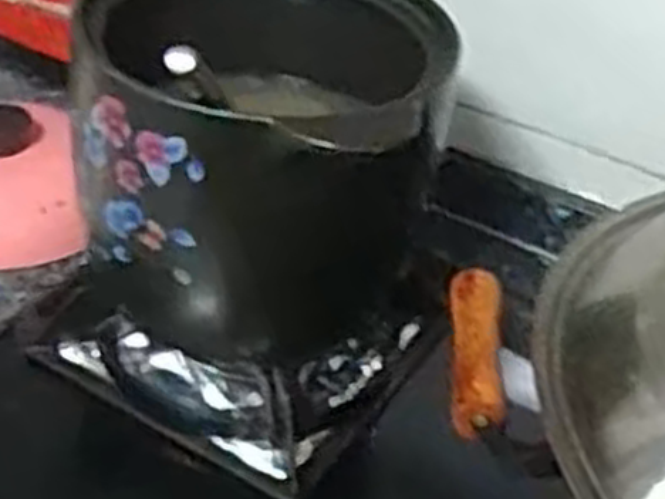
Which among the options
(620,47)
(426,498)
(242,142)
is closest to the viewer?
(242,142)

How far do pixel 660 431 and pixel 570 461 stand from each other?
5.2 centimetres

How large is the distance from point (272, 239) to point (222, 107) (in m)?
0.096

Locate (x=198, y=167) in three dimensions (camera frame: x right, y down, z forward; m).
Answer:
(-0.080, -0.049, 0.668)

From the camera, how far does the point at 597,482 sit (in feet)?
2.214

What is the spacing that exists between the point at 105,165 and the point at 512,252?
18.52 inches

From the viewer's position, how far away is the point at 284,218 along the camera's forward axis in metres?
0.691

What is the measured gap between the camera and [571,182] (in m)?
1.053

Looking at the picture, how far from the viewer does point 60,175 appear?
1.001m

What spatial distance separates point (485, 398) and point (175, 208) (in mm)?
232

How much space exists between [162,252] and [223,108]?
12.1 centimetres

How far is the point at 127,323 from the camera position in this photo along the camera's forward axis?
866 mm

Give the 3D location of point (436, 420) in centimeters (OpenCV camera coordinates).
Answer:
(7.5, 12.3, 85.0)

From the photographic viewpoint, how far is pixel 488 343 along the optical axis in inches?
24.79

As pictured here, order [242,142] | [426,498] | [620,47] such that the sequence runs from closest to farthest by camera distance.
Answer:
[242,142] → [426,498] → [620,47]

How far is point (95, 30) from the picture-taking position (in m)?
0.759

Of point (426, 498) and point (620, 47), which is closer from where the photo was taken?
point (426, 498)

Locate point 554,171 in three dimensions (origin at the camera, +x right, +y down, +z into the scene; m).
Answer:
(0.206, -0.074, 1.061)

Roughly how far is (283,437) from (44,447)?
186mm

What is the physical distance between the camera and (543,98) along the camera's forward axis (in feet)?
3.452

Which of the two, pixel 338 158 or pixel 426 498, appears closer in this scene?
pixel 338 158

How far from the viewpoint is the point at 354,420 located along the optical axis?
0.856 m
